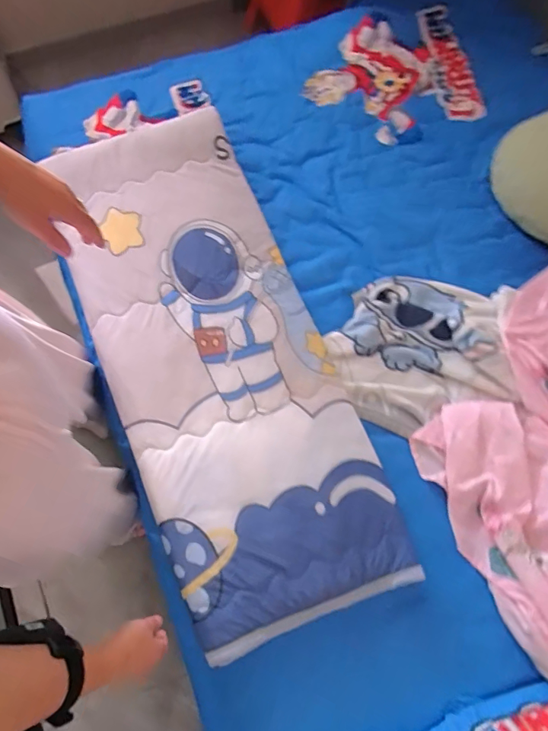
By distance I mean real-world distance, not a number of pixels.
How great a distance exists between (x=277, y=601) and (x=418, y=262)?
0.662 m

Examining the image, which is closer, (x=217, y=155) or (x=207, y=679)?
(x=207, y=679)

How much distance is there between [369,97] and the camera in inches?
37.89

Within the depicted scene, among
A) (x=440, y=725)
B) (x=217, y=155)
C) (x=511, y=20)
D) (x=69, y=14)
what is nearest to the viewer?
(x=440, y=725)

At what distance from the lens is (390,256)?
0.893 meters

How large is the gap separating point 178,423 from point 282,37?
2.775ft

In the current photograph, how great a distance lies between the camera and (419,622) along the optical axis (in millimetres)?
693

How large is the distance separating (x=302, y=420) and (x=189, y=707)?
2.463 feet

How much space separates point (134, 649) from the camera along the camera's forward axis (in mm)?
430

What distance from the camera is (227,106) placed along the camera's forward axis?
36.78 inches

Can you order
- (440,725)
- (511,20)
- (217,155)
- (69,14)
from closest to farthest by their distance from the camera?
(440,725) → (217,155) → (511,20) → (69,14)

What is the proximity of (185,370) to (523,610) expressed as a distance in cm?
63.0

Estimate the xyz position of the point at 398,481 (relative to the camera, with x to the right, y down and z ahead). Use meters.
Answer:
(0.206, 0.205, 0.762)

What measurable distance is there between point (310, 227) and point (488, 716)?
0.849m

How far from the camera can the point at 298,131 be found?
0.939m

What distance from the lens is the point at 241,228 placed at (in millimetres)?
816

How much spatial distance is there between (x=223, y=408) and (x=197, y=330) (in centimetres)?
14.3

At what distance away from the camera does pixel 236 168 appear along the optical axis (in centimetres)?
85.1

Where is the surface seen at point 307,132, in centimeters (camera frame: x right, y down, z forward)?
(5.5, -45.9, 94.2)

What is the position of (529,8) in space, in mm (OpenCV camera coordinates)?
(474, -672, 986)

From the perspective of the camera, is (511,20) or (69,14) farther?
(69,14)

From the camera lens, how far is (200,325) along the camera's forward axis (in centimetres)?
75.3
